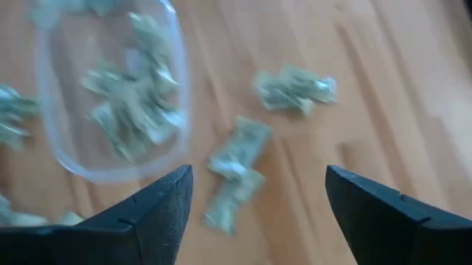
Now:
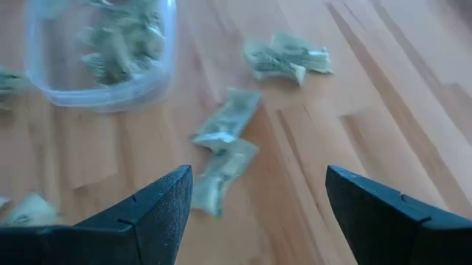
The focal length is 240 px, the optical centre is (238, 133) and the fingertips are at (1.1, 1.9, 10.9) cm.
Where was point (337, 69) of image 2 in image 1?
[340, 98]
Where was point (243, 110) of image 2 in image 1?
[253, 141]
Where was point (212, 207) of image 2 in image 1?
[227, 228]
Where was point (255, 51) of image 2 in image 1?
[265, 82]
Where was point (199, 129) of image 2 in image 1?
[213, 156]
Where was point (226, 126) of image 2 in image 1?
[238, 156]
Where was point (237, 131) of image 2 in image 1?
[248, 161]
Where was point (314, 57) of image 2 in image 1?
[320, 89]
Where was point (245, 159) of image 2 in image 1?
[254, 187]
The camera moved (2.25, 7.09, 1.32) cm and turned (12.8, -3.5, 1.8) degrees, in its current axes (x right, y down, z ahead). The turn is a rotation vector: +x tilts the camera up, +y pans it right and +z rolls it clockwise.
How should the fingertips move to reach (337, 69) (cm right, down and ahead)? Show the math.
Match in image 1: (340, 98)
Lens distortion: small
Without the rotation = (340, 98) rotated by (-12.8, 3.5, -1.8) degrees = (356, 148)
Disparity in y = 148 - 69 = 79 px
Pixels from centre = 148 - 133 = 15 px
Depth = (focal length * move down - pixels from centre * move ahead) / disparity = (240 * 7.09 - 15 * 1.32) / 79 = (1701.6 - 19.8) / 79 = 1681.8 / 79 = 21.3 cm
Right of the camera ≈ 8.9 cm
Down from the camera ≈ -5.8 cm
Offset = (right, down, depth) - fingertips = (8.9, -5.8, 21.3) - (1.1, 1.9, 10.9) = (7.8, -7.7, 10.4) cm
Between the fingers? no
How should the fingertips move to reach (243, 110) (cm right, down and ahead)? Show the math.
Match in image 1: (253, 141)
Lens distortion: small
Without the rotation = (253, 141) rotated by (-12.8, 3.5, -1.8) degrees = (270, 195)
Disparity in y = 195 - 110 = 85 px
Pixels from centre = 195 - 133 = 62 px
Depth = (focal length * move down - pixels from centre * move ahead) / disparity = (240 * 7.09 - 62 * 1.32) / 85 = (1701.6 - 81.84) / 85 = 1619.76 / 85 = 19.1 cm
Right of the camera = (x - centre x) * depth / focal length = (243 - 238) * 19.1 / 240 = 0.4 cm
Down from the camera = (y - centre y) * depth / focal length = (110 - 133) * 19.1 / 240 = -1.8 cm
Offset = (right, down, depth) - fingertips = (0.4, -1.8, 19.1) - (1.1, 1.9, 10.9) = (-0.7, -3.7, 8.2) cm
Between the fingers? no
